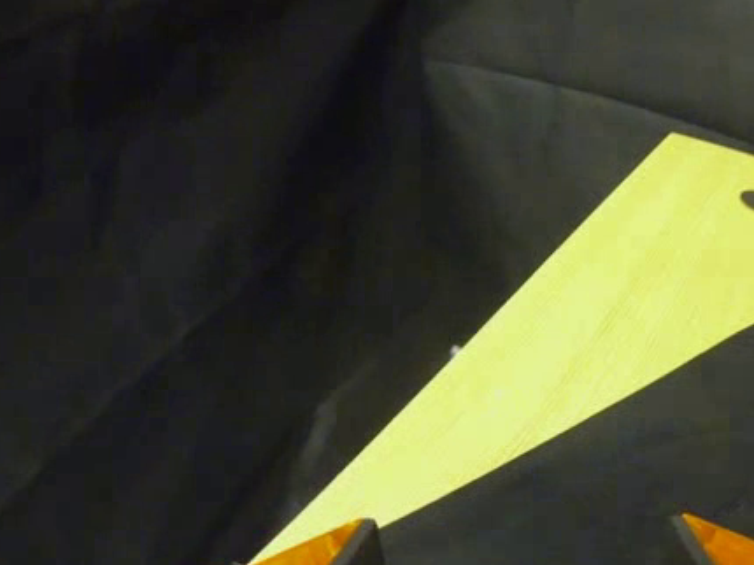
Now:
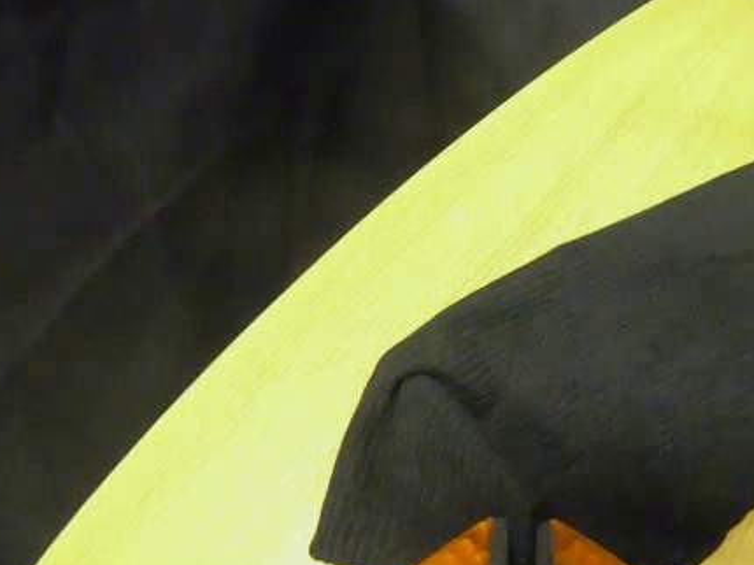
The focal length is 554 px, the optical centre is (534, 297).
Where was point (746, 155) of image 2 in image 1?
[719, 329]
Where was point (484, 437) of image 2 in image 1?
[536, 559]
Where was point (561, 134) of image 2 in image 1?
[574, 314]
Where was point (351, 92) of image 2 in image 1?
[362, 219]
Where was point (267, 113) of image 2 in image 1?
[290, 240]
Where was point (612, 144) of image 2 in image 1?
[615, 324]
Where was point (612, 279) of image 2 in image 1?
[619, 444]
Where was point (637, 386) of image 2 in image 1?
[638, 522]
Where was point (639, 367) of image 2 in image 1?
[639, 509]
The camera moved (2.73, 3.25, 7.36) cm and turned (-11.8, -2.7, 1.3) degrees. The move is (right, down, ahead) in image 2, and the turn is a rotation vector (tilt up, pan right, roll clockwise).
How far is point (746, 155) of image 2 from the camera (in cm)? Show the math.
Match in image 1: (719, 329)
Lens distortion: too large to triangulate
Estimated depth ≈ 26.0 cm
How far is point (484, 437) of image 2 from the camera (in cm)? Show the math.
Match in image 1: (536, 559)
Lens distortion: too large to triangulate
Estimated depth ≈ 15.2 cm
